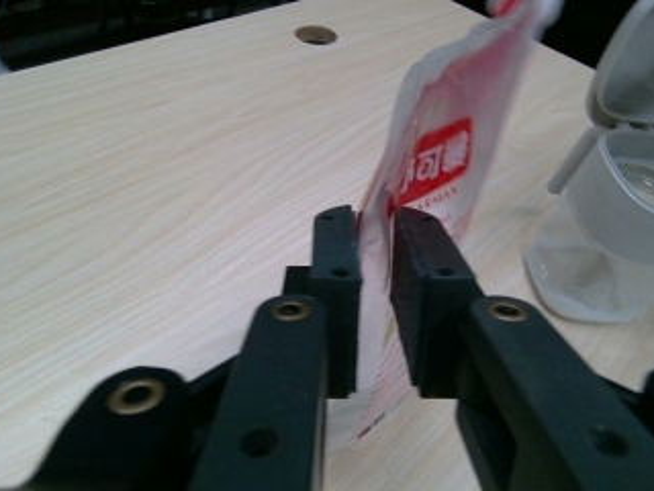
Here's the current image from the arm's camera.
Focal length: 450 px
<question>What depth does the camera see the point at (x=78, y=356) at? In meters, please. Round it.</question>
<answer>I'd say 0.24 m.</answer>
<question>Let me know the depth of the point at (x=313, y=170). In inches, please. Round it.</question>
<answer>It's about 14 in away.</answer>
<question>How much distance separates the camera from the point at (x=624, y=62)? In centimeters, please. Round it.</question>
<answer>Roughly 24 cm.</answer>
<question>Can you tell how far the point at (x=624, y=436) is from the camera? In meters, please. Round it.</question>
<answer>It's roughly 0.05 m from the lens.</answer>
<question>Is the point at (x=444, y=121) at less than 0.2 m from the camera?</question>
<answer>Yes</answer>
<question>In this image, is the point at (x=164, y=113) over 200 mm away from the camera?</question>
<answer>Yes</answer>
